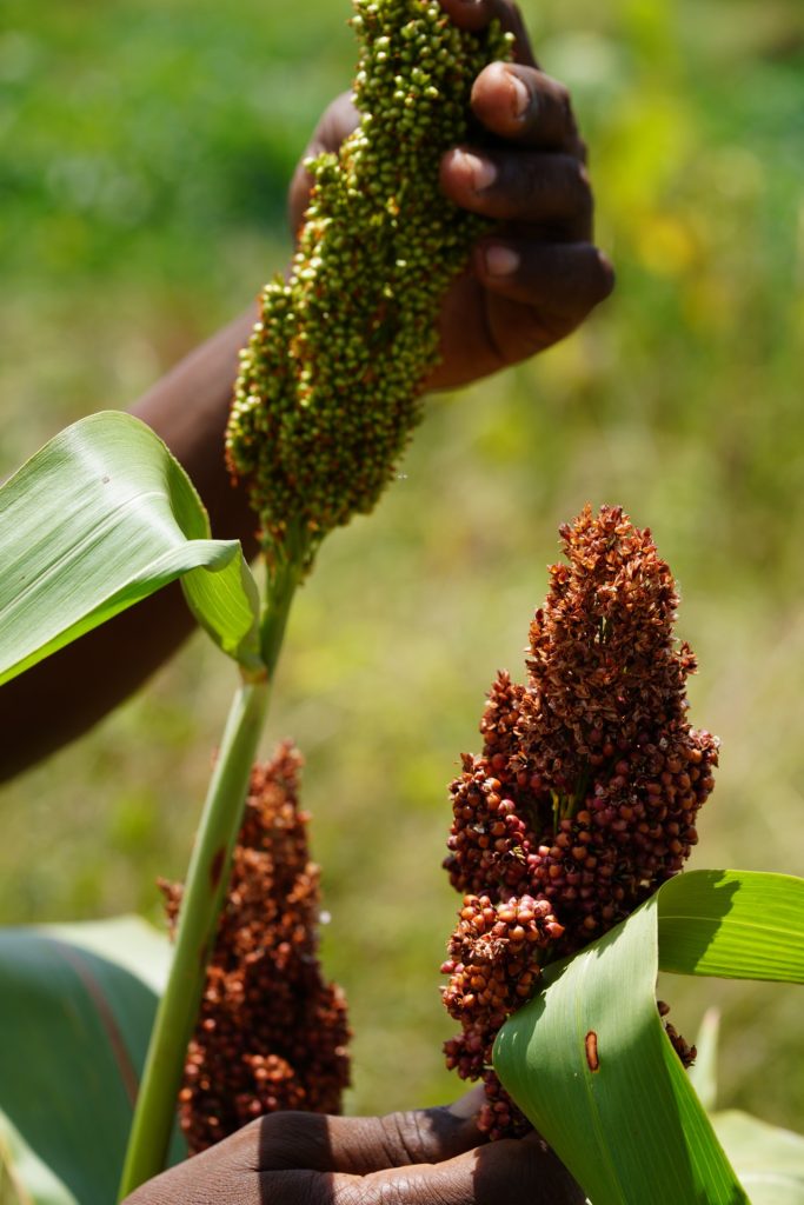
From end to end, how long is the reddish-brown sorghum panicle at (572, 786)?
I'd say 190mm.

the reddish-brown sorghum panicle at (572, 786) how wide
73mm or so.

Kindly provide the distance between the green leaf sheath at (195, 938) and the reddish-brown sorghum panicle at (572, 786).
approx 188mm

